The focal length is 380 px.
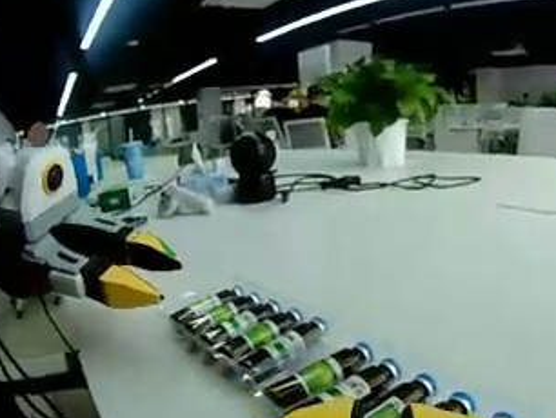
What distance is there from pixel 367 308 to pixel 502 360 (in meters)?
0.122

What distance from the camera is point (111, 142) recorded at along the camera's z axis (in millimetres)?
5933

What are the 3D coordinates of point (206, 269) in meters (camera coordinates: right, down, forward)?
(-0.086, 0.069, 0.441)

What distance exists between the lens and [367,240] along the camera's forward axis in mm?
456

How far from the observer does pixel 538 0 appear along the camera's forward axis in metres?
3.872

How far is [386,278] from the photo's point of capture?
0.345m

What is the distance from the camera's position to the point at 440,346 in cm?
22.5

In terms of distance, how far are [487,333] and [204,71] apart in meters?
6.742

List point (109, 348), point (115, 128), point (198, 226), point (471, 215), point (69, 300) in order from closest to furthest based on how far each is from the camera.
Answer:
1. point (109, 348)
2. point (69, 300)
3. point (471, 215)
4. point (198, 226)
5. point (115, 128)

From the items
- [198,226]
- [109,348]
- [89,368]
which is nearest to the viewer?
[89,368]

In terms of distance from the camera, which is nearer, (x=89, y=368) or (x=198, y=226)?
(x=89, y=368)

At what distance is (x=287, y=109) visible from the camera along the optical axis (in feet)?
13.836

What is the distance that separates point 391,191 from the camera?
2.304 feet

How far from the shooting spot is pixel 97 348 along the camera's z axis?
0.967 feet

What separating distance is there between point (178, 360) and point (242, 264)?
0.189m

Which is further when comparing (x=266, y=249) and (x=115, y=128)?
(x=115, y=128)

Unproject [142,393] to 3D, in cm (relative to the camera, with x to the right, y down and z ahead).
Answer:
(-9.9, 11.8, 22.7)

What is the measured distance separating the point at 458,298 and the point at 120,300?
0.268 metres

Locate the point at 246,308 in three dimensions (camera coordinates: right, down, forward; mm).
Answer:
(-28, 77, 299)

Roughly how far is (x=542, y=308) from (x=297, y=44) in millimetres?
6528

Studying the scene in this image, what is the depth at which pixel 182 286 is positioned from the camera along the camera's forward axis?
15.96 inches

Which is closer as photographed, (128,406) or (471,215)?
(128,406)

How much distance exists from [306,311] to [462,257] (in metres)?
0.177
